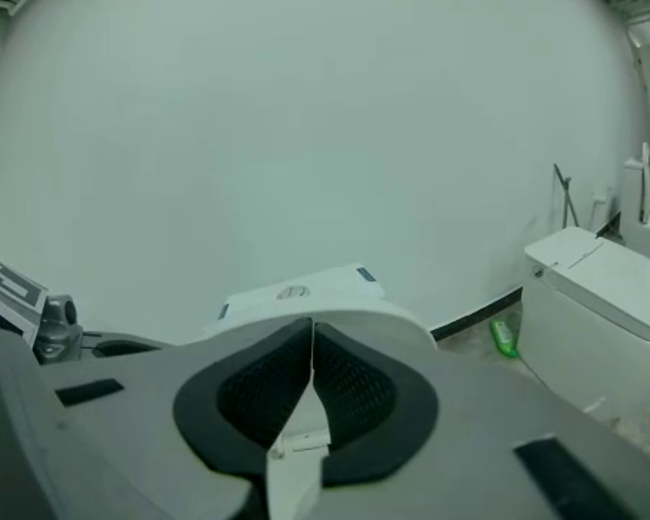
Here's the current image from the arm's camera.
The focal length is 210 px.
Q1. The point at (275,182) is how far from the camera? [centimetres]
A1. Approximately 64.0 cm.

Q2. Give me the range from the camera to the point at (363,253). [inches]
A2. It's about 30.5 in away.

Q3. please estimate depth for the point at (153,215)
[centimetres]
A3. Roughly 62.2 cm from the viewpoint.

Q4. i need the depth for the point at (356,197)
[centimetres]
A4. Roughly 69.5 cm.

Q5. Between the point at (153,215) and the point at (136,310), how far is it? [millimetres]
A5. It's about 450 mm.

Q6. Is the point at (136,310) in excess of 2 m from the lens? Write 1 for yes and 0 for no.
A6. 0

